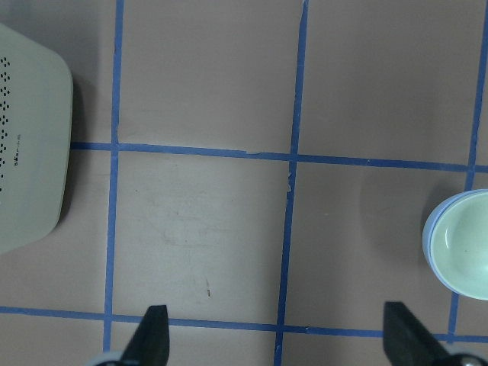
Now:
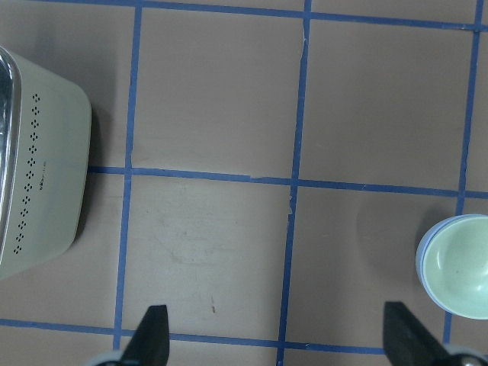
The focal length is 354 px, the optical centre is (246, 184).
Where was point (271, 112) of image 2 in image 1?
[267, 82]
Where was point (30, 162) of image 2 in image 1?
[1, 134]
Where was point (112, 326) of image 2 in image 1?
[102, 311]
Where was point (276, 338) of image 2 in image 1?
[275, 322]
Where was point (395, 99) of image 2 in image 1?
[402, 66]
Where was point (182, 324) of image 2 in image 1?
[176, 308]
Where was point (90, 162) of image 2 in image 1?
[73, 137]
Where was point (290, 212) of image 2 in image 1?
[289, 189]
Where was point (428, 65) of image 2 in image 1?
[437, 29]
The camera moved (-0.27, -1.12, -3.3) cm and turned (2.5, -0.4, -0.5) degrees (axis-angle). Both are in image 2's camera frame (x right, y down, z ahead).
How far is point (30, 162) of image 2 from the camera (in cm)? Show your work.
Same point in image 1: (1, 134)
Lens distortion: small
With the camera's turn undone = (1, 134) rotated by (-2.5, 0.4, 0.5) degrees = (6, 148)
Parallax in x = 6 − 30 = -24 px
Pixels from centre = 6 − 246 = -240 px
Depth = (focal length × move right − pixels from centre × move ahead) / parallax = (354 × (-0.27) − (-240) × (-3.3)) / (-24) = (-95.58 − 792) / (-24) = -887.58 / (-24) = 37.0 cm
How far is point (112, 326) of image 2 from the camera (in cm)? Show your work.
Same point in image 1: (102, 311)
Lens distortion: small
With the camera's turn undone = (102, 311) rotated by (-2.5, 0.4, 0.5) degrees = (101, 327)
Parallax in x = 101 − 112 = -11 px
Pixels from centre = 101 − 246 = -145 px
Depth = (focal length × move right − pixels from centre × move ahead) / parallax = (354 × (-0.27) − (-145) × (-3.3)) / (-11) = (-95.58 − 478.5) / (-11) = -574.08 / (-11) = 52.2 cm
